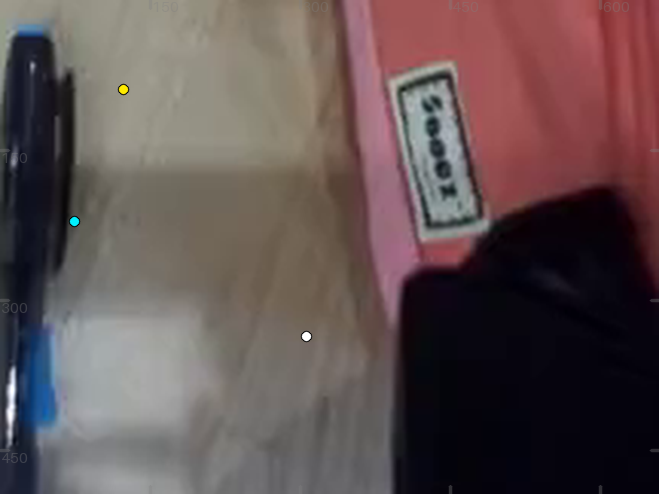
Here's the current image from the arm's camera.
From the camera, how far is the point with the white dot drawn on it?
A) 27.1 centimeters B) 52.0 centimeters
A)
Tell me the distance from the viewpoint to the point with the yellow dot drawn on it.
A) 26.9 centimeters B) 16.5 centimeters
A)
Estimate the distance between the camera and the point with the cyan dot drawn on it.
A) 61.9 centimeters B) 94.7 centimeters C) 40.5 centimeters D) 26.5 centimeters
D)
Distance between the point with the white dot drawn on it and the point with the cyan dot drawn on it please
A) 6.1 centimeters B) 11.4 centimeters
A)
